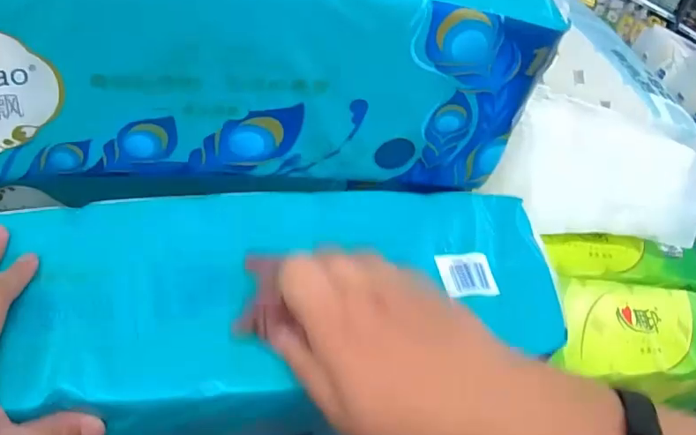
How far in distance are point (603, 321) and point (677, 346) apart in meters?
0.138

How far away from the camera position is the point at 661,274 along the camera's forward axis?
68.9 centimetres

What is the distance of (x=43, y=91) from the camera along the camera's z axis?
0.297 metres

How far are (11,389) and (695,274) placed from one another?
2.882 ft

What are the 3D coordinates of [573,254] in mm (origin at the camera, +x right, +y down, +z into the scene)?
(286, 36, 644)

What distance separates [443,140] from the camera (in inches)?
15.97

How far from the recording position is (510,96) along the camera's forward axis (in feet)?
1.250

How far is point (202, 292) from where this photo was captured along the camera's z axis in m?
0.320

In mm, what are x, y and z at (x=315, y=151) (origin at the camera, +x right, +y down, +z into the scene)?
(-23, -48, 390)

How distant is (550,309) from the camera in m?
0.389

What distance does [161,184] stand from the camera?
14.89 inches

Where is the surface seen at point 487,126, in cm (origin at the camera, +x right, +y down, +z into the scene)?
(10.6, -7.0, 39.7)

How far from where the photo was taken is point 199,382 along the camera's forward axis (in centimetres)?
29.0

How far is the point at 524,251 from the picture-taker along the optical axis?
41.6cm
